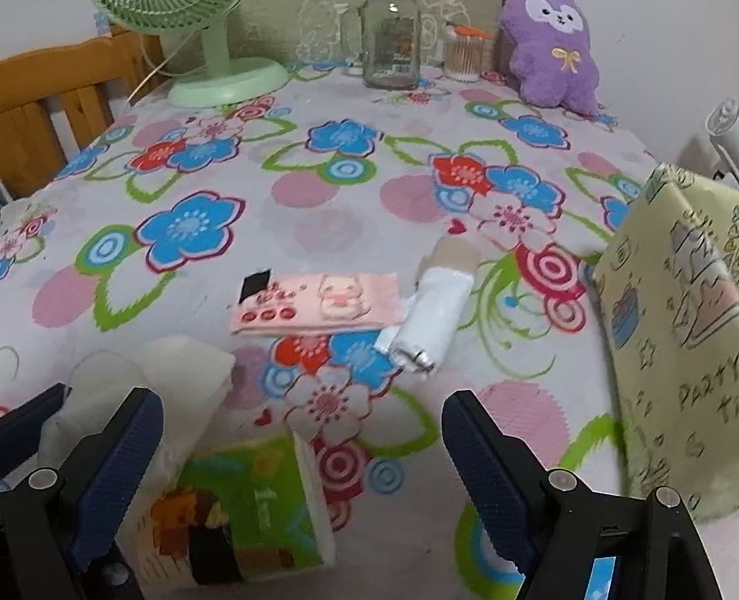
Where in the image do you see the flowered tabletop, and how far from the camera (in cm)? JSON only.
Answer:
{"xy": [239, 149], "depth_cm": 36.1}

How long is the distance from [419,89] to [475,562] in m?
0.506

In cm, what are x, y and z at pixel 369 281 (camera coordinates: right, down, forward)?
(0.0, -1.0, 23.3)

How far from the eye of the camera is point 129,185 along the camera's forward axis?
0.319 metres

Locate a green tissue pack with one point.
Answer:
(239, 509)

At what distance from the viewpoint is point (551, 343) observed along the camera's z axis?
8.56 inches

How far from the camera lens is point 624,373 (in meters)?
0.183

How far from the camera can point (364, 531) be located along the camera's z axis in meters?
0.150

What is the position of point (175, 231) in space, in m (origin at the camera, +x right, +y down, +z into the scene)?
(-0.141, -0.050, 0.274)

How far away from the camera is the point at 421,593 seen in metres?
0.132

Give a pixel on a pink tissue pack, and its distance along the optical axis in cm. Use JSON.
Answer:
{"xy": [319, 303], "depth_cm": 21.8}

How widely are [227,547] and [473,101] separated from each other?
0.512 metres

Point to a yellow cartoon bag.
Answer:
[705,336]

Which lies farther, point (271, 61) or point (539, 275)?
point (271, 61)

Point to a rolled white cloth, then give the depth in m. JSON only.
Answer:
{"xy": [432, 316], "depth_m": 0.204}

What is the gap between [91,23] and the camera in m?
0.471

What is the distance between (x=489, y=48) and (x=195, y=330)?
601 mm

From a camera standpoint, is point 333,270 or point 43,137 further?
point 43,137

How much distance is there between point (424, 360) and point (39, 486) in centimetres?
16.1

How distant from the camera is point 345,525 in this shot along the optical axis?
15.1 cm

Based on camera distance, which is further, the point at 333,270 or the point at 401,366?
the point at 333,270

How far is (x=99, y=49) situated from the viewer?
482mm
